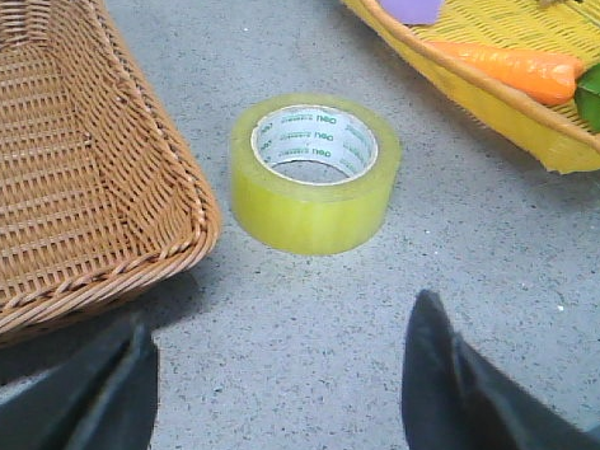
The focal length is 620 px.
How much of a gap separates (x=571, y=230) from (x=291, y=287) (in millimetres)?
199

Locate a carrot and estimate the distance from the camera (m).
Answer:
[514,66], 0.490 m

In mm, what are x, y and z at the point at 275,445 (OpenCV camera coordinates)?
(-12, 109, 308)

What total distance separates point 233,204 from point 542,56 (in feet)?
0.880

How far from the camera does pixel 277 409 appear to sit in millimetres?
321

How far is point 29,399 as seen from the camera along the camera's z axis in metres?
0.081

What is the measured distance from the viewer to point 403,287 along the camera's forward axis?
0.384m

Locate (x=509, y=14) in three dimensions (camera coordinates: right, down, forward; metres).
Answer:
(0.206, -0.207, 0.620)

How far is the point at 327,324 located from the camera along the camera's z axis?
36.0 centimetres

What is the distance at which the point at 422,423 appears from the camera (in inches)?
4.26

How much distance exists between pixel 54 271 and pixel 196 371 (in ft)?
0.331

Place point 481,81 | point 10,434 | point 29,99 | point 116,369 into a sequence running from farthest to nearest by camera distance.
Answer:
point 29,99 > point 481,81 > point 116,369 > point 10,434

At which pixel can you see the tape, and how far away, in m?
[317,172], 0.453 m

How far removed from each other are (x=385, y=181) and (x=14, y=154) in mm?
247

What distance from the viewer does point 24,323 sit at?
0.273 m

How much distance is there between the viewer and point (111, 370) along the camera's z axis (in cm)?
9.5

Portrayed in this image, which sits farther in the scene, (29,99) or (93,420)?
(29,99)

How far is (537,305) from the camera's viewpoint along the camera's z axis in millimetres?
382

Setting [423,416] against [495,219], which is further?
[495,219]
